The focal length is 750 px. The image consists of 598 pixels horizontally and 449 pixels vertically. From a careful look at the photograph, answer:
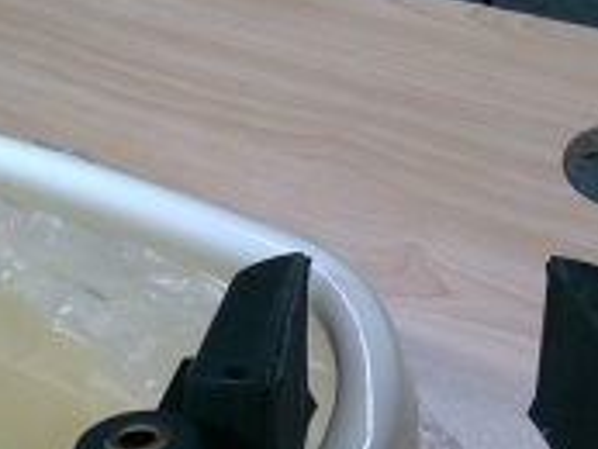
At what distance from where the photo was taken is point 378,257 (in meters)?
0.31

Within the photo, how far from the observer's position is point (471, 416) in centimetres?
25.9

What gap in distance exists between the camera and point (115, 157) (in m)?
0.37

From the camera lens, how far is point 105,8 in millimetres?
452

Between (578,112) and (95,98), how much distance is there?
243mm

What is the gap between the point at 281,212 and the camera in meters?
0.33

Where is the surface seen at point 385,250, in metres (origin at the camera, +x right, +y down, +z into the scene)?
(0.036, 0.011, 0.310)

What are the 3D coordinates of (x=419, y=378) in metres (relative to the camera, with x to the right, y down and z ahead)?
(0.045, 0.057, 0.271)

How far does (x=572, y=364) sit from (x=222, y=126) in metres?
0.30

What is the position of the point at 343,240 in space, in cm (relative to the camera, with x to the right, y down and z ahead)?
(2.0, 0.7, 31.8)

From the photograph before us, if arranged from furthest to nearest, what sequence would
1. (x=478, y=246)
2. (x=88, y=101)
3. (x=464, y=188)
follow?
(x=88, y=101) > (x=464, y=188) > (x=478, y=246)

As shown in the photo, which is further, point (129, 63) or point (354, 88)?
point (129, 63)

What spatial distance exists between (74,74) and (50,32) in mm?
45

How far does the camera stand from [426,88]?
367mm

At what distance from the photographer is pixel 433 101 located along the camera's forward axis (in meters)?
0.36

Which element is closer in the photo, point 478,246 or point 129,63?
point 478,246

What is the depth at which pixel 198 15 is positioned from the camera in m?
0.43

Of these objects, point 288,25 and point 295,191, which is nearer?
point 295,191

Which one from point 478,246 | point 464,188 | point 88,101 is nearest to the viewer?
point 478,246

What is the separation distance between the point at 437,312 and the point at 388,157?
0.09 m

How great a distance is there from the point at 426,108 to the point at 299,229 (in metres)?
0.09

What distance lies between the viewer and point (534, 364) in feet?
0.88

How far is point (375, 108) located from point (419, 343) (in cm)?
13.1
